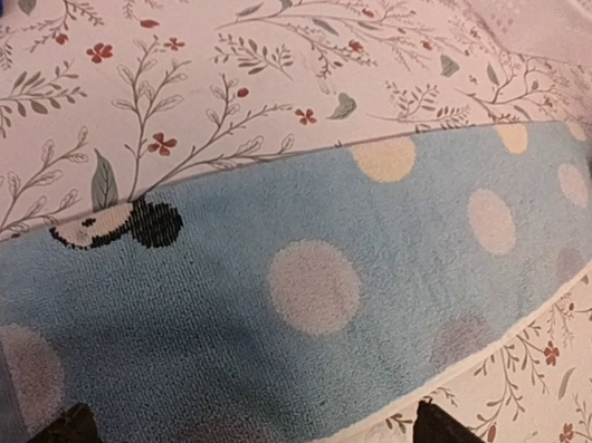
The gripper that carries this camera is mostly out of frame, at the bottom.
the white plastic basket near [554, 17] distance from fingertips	40.0 centimeters.
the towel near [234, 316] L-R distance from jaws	Left 0.9 centimeters.
